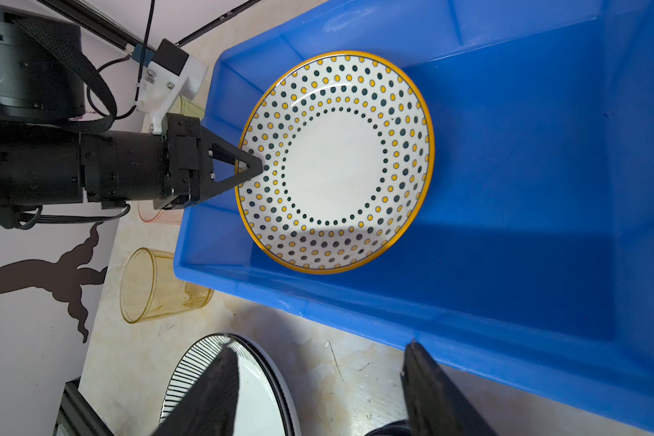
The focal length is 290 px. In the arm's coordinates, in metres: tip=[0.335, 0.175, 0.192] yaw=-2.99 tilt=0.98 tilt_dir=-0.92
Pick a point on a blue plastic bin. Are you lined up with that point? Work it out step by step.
Blue plastic bin: at (569, 56)
Going straight down, the gripper lands at: (402, 338)
Error right in the picture: about 0.119 m
Error up in the picture: about 0.181 m
Picture right, in the arm's axes = (cos(yaw), sin(yaw)) = (cos(-2.99), sin(-2.99)) = (-0.989, -0.151)
Picture up, in the arm's axes = (-sin(yaw), cos(yaw)) = (0.151, -0.989)
Move = error right * picture right + error up * picture up = 0.119 * (-0.989, -0.151) + 0.181 * (0.151, -0.989) = (-0.090, -0.197) m
Goal = tip + move = (0.335, 0.175) + (-0.090, -0.197) = (0.245, -0.022) m
Distance to move = sqrt((-0.090)^2 + (-0.197)^2) = 0.217 m
Lined up (within 0.02 m)? 0.217 >= 0.02, so no
